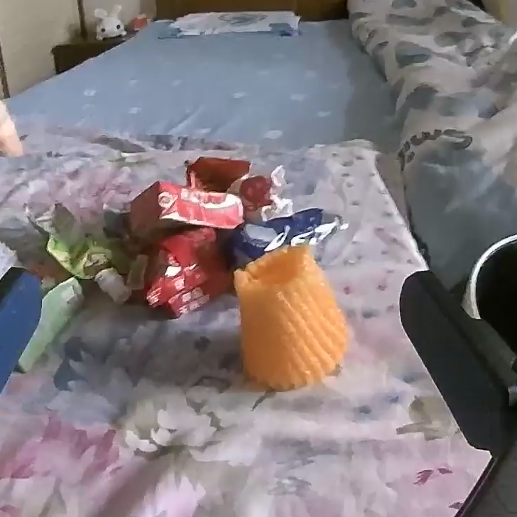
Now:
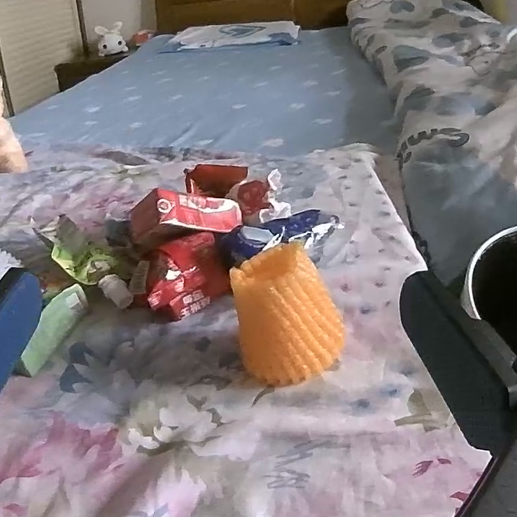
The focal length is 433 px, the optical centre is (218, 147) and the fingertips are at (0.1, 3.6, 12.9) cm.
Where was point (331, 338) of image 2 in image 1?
[334, 343]
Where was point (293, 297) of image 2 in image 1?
[300, 302]
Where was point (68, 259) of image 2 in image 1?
[64, 251]
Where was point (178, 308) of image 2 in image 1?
[177, 305]
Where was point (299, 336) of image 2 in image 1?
[304, 341]
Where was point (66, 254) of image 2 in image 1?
[62, 246]
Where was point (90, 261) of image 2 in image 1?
[87, 254]
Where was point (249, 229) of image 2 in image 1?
[252, 227]
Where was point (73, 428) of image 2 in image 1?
[69, 428]
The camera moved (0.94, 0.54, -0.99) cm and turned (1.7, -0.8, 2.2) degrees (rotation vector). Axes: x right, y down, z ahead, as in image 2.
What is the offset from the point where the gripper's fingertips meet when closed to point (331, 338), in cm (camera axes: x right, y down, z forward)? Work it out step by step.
Same point in image 1: (334, 343)
Lens distortion: too large to triangulate
Depth ≈ 23.7 cm
Right of the camera ≈ 6.8 cm
Down from the camera ≈ 11.6 cm
From the fingertips = (right, down, depth) - fingertips = (6.8, 11.6, 23.7) - (0.1, 3.6, 12.9) = (6.7, 8.0, 10.8) cm
Between the fingers? no
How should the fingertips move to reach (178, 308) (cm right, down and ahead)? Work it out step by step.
Same point in image 1: (177, 305)
Lens distortion: small
Corrected for the turn = (177, 305) rotated by (-1.7, 0.8, -2.2) degrees = (189, 321)
Shift in y = 321 - 308 = 13 px
Pixels from centre = 321 - 147 = 174 px
Depth = (focal length × move down - pixels from centre × move ahead) / shift = (433 × 0.54 - 174 × (-0.99)) / 13 = (233.82 - (-172.26)) / 13 = 406.08 / 13 = 31.2 cm
Right of the camera ≈ -3.0 cm
Down from the camera ≈ 12.3 cm
From the fingertips = (right, down, depth) - fingertips = (-3.0, 12.3, 31.2) - (0.1, 3.6, 12.9) = (-3.1, 8.7, 18.3) cm
Between the fingers? no
